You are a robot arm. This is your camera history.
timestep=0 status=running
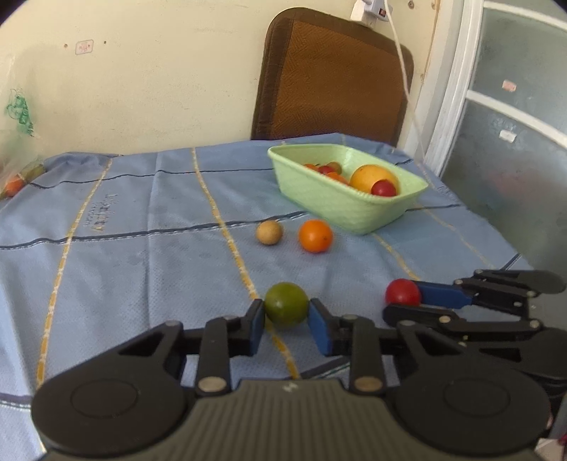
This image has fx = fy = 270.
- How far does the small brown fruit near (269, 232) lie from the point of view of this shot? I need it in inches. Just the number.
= 8.9
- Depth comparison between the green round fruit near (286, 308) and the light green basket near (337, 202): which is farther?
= light green basket
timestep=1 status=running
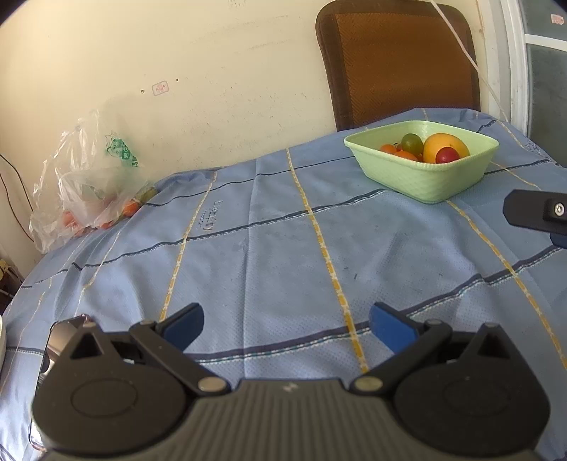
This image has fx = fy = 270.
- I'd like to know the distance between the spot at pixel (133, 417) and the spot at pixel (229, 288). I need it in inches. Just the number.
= 7.5
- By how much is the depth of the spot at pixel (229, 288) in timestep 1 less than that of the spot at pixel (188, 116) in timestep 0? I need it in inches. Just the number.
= 6.8
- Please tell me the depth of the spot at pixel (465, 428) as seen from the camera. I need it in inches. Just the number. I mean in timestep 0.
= 1.5
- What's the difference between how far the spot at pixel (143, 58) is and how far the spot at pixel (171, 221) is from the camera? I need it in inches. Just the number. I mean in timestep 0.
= 2.4
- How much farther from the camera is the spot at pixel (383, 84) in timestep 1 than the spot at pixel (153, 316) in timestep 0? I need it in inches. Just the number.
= 11.0
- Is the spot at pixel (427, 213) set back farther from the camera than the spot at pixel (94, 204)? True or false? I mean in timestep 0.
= True.
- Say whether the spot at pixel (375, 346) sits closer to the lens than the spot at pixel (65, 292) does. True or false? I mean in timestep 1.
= True.
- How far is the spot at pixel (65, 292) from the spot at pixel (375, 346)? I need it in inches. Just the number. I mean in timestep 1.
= 15.5
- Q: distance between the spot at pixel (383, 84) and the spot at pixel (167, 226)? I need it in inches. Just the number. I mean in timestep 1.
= 18.5
